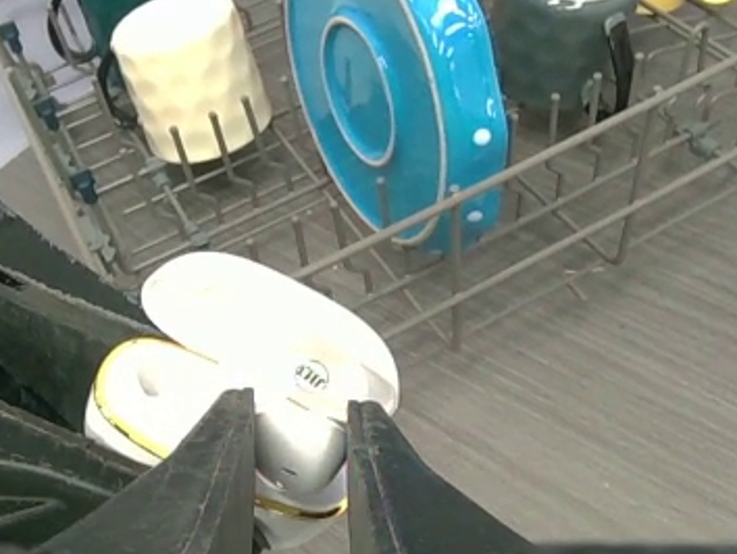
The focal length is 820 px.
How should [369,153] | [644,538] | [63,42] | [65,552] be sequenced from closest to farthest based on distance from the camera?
[65,552] < [644,538] < [369,153] < [63,42]

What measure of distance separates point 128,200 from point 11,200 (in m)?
0.108

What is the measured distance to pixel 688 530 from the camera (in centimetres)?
41.2

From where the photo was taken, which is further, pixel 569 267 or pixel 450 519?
pixel 569 267

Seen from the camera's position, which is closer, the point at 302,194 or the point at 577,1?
the point at 577,1

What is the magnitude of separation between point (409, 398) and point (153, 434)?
0.334 meters

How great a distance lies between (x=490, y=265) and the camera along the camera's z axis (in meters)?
0.528

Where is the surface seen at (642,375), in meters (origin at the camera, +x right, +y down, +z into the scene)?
(0.155, 0.057, 0.470)

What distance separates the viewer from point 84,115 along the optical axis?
63.0cm

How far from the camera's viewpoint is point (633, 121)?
0.570 m

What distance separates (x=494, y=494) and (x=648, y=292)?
166 mm

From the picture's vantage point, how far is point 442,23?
1.148 feet

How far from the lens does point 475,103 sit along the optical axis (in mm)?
358

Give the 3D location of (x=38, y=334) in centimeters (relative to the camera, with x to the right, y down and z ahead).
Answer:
(-7.0, 1.2, 16.9)

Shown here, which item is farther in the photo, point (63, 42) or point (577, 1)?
point (63, 42)

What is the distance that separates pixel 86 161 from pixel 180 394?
0.493 metres

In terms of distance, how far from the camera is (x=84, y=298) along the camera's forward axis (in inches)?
6.64

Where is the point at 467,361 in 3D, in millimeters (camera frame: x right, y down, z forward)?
(58, 50, 485)

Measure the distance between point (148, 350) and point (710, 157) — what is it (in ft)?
1.562

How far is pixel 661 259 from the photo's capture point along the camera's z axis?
522mm

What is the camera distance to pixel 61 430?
0.150 metres

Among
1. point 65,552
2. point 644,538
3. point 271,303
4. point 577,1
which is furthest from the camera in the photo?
point 577,1

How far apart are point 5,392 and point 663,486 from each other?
34.7 centimetres
